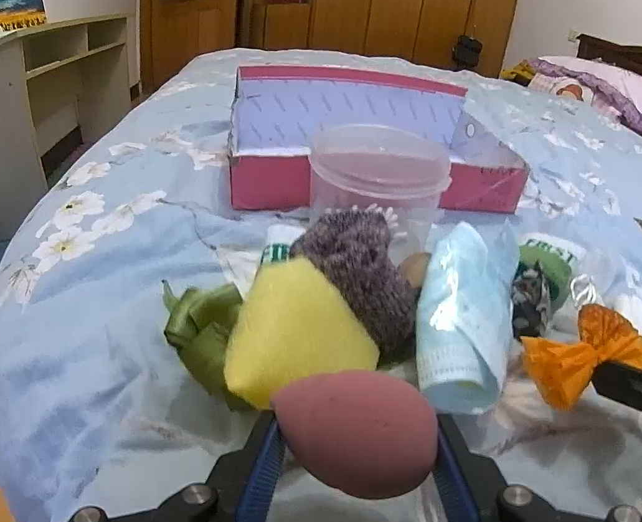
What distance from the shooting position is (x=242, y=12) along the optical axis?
106.51 inches

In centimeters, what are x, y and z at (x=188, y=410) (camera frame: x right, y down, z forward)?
(-6.6, 7.0, 16.7)

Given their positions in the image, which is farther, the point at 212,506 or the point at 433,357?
the point at 433,357

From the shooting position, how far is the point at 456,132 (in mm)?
459

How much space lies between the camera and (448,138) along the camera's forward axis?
18.49 inches

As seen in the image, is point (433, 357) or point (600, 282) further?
point (600, 282)

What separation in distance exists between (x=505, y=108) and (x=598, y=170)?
369 mm

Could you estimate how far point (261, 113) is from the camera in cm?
41.6

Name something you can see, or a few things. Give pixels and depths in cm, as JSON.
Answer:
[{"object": "pink box", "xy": [270, 184], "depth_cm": 29.6}, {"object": "orange pouch", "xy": [581, 353], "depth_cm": 14.7}, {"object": "yellow sponge", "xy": [294, 328], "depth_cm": 14.2}, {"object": "pink sponge egg", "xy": [360, 434], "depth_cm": 9.1}, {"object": "bed", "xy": [89, 334], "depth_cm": 20.1}, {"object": "blue mask pack", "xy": [462, 322], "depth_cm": 17.5}]

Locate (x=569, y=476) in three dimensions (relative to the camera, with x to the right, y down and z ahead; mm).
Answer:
(128, 106, 142)

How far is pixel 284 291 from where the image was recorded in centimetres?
14.8

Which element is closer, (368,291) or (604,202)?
(368,291)

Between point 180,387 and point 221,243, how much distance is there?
115 millimetres

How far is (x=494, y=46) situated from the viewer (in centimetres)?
261.7

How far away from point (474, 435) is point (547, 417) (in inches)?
2.00

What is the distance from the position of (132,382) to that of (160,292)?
6.8 centimetres

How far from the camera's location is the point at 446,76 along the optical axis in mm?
1267

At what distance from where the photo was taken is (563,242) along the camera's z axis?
257 mm
